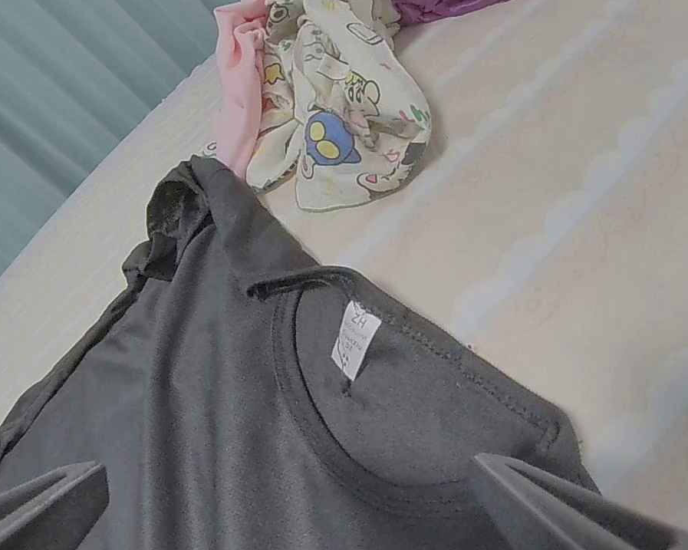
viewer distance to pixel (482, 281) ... 17.2 cm
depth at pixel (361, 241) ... 22.5 cm
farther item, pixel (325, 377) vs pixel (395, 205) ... pixel (395, 205)
